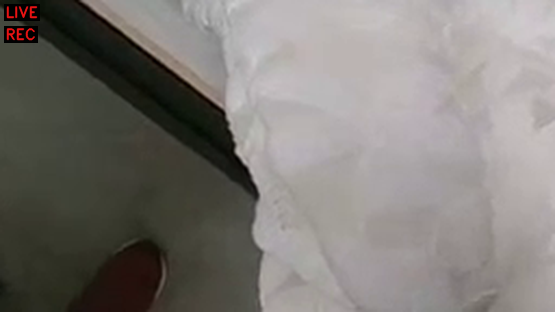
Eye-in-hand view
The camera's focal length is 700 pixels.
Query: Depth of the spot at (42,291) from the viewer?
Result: 124.8 centimeters
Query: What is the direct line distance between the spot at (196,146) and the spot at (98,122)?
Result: 92.2 centimeters
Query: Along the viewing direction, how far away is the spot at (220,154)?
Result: 28.6 centimeters
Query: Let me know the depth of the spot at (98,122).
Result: 117.6 centimeters
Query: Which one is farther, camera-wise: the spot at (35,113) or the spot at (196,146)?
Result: the spot at (35,113)
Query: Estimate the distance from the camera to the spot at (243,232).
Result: 115.3 centimeters
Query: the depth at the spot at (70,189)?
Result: 120.5 centimeters
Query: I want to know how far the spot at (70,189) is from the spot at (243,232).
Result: 29.6 centimeters
